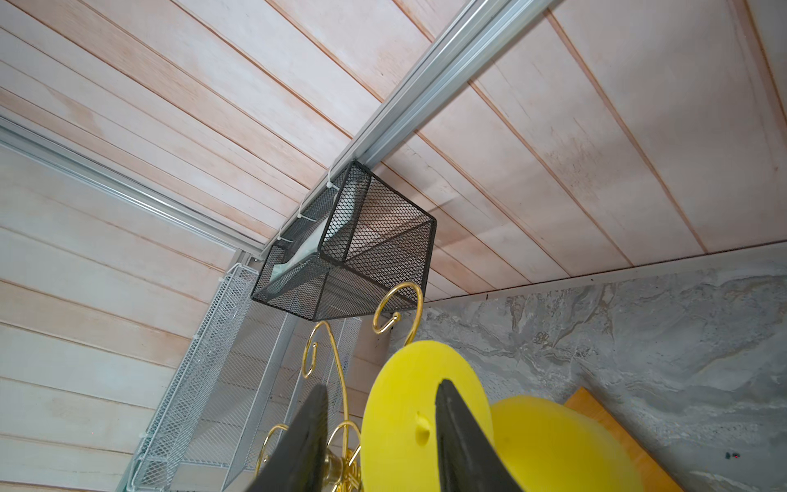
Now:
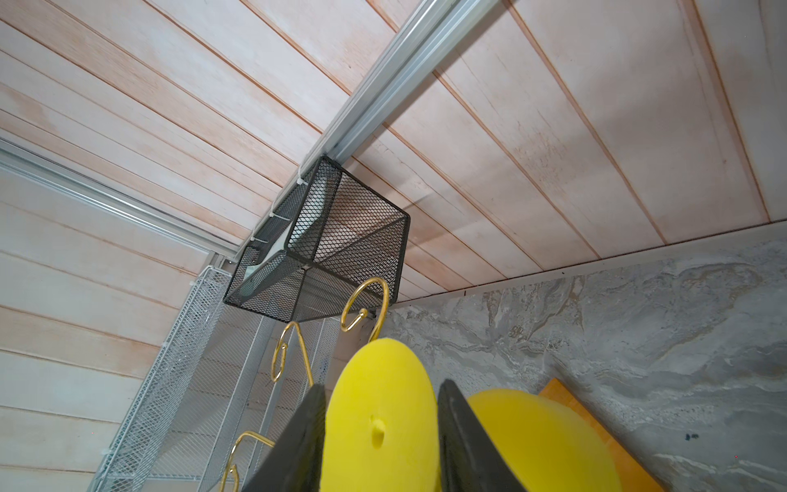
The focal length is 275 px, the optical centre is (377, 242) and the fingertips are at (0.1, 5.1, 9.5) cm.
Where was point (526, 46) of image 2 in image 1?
[563, 52]
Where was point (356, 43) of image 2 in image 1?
[390, 51]
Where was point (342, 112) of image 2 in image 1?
[374, 119]
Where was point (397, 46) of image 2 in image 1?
[433, 58]
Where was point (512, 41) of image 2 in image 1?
[548, 47]
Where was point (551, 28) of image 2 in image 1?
[591, 34]
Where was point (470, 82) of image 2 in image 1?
[503, 87]
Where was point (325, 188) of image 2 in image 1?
[355, 193]
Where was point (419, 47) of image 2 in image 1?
[455, 58]
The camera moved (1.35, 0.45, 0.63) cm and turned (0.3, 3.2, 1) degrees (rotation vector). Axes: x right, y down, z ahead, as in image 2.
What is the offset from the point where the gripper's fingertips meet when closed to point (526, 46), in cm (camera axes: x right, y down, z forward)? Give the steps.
In image 1: (563, 52)
Lens distortion: small, but non-square pixels can throw off triangulation
Depth by eye ≈ 22.3 cm
Right of the camera ≈ 12.1 cm
Down from the camera ≈ -14.8 cm
From the fingertips = (right, down, depth) − fingertips = (12.1, -14.8, 22.3) − (0.1, 5.1, 9.5) = (12.0, -19.9, 12.8) cm
Between the fingers? no
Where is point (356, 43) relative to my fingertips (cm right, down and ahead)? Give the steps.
In image 1: (390, 51)
Lens distortion: small
Corrected for the turn = (390, 51) rotated by (-0.3, -3.2, -1) degrees = (371, 53)
Parallax in x = 371 − 356 = 15 px
Pixels from centre = 371 − 377 = -6 px
Depth = (focal length × move right − pixels from centre × move ahead) ÷ parallax = (275 × 1.35 − (-6) × 0.63) ÷ 15 = (371.25 − (-3.78)) ÷ 15 = 375.03 ÷ 15 = 25.0 cm
Right of the camera ≈ -1.9 cm
Down from the camera ≈ -16.9 cm
From the fingertips = (right, down, depth) − fingertips = (-1.9, -16.9, 25.0) − (0.1, 5.1, 9.5) = (-2.0, -22.0, 15.5) cm
Between the fingers? no
